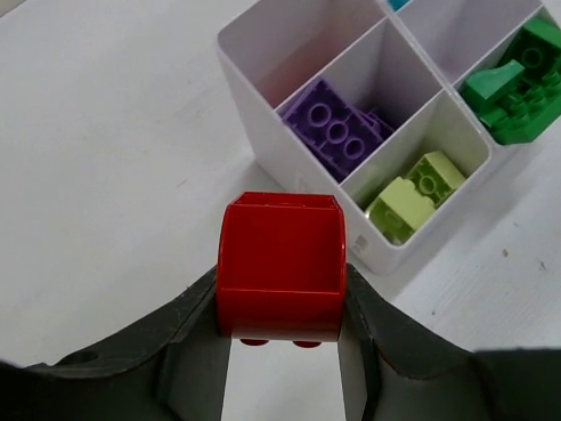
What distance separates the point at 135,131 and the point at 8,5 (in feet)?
0.664

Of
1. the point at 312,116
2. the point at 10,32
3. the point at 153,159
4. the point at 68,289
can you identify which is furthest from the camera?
the point at 10,32

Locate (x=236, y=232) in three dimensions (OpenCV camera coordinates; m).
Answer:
(-0.012, 0.006, 0.122)

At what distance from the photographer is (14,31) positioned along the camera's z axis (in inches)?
17.35

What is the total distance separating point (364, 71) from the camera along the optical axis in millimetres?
289

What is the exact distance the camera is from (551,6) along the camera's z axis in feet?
1.300

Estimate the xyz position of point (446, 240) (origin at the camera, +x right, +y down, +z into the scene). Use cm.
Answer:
(12.3, 2.2, 32.5)

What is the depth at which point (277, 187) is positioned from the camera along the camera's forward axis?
353mm

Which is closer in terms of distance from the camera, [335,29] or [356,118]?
[356,118]

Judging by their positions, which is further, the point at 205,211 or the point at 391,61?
the point at 205,211

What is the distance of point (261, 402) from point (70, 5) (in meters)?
0.410

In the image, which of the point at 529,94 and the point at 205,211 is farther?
the point at 205,211

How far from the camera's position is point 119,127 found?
0.389m

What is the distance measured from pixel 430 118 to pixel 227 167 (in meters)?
0.163

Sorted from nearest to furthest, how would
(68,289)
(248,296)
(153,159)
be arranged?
(248,296) → (68,289) → (153,159)

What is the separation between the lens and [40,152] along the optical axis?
0.387 m

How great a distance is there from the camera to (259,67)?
0.286m

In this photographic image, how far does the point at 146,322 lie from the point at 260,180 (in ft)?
0.876

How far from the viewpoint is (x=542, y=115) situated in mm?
252

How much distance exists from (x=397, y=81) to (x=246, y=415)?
244 mm

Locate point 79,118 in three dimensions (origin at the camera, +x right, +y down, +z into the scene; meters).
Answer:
(-0.175, -0.080, 0.396)

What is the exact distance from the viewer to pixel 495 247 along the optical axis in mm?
319

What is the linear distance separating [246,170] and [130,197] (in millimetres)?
96
